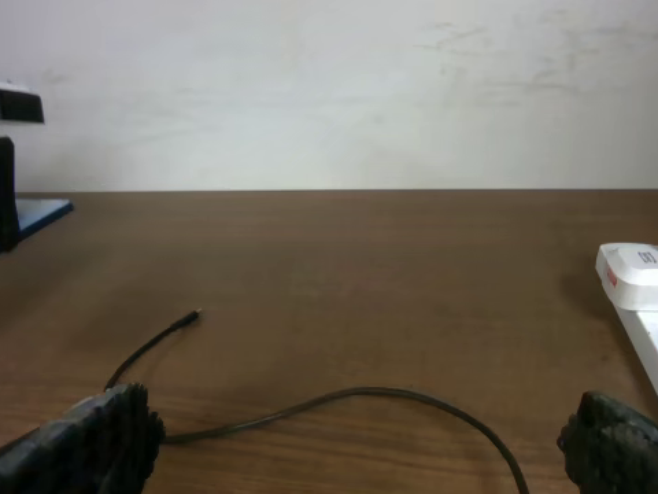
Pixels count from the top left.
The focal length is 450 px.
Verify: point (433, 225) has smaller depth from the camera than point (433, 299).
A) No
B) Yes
A) No
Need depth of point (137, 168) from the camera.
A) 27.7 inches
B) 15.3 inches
A) 27.7 inches
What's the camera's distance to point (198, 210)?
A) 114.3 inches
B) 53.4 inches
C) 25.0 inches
C) 25.0 inches
